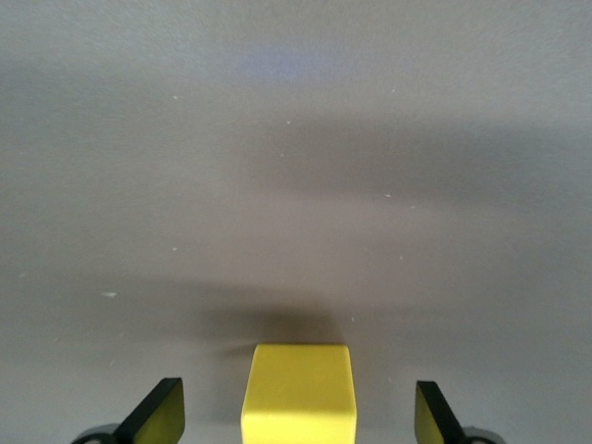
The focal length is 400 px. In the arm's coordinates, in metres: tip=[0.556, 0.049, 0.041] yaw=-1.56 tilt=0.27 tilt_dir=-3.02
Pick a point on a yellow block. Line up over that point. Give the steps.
Yellow block: pixel (299, 417)
Going straight down, the gripper lands at: (304, 327)
Error right in the picture ≈ -0.002 m
Error up in the picture ≈ -0.013 m
Picture right, in the arm's axes = (cos(yaw), sin(yaw)) = (cos(-1.56), sin(-1.56)) = (0.011, -1.000)
Picture up, in the arm's axes = (-sin(yaw), cos(yaw)) = (1.000, 0.011)
Move = error right * picture right + error up * picture up = -0.002 * (0.011, -1.000) + (-0.013) * (1.000, 0.011) = (-0.013, 0.002) m
New position = tip + move = (0.556, 0.049) + (-0.013, 0.002) = (0.543, 0.051) m
Distance to move = sqrt((-0.013)^2 + 0.002^2) = 0.013 m
Lined up before moving (within 0.02 m)? 0.013 < 0.02, so yes
